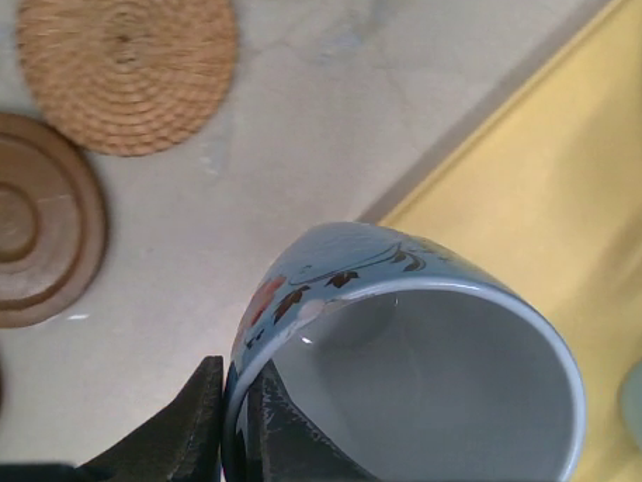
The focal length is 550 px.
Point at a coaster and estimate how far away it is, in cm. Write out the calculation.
Pixel: (127, 31)
Endpoints: (18, 44), (236, 44)
Apparent span = 236 - 18 = 218 px
Physical span ≈ 10.6 cm
Depth = focal length · physical span / apparent span = 550 · 10.6 / 218 = 26.7 cm
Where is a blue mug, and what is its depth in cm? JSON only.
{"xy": [417, 361], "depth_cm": 18.6}
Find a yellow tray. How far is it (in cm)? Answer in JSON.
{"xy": [548, 197], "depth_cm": 27.3}
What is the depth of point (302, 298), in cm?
12.0
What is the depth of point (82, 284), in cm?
27.9
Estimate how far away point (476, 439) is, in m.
0.153
